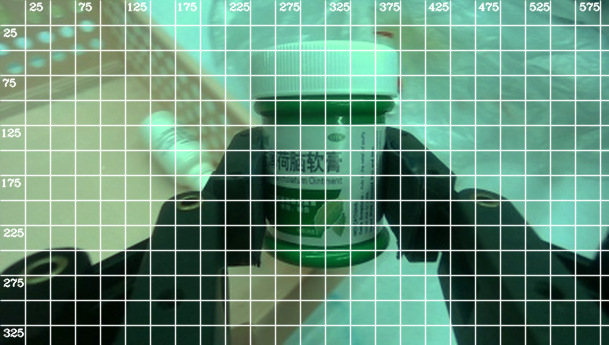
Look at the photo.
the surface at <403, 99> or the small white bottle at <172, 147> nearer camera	The small white bottle at <172, 147>.
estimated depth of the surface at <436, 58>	0.340 m.
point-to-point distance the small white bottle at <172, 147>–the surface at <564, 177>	0.314 m.
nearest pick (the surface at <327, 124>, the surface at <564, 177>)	The surface at <327, 124>.
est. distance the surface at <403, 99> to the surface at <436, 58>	0.088 m.
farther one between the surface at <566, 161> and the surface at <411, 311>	The surface at <566, 161>.
